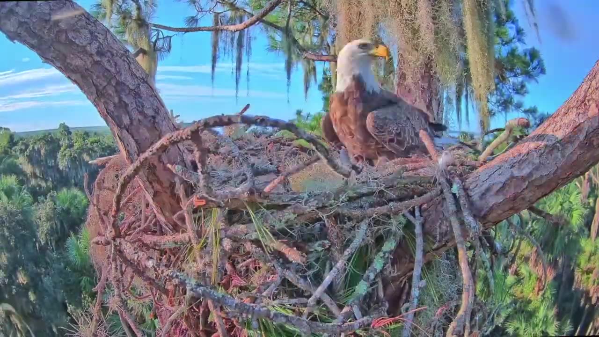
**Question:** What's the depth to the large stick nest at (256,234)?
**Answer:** ~2.72 m

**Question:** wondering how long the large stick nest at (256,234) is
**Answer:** ~1.64 m

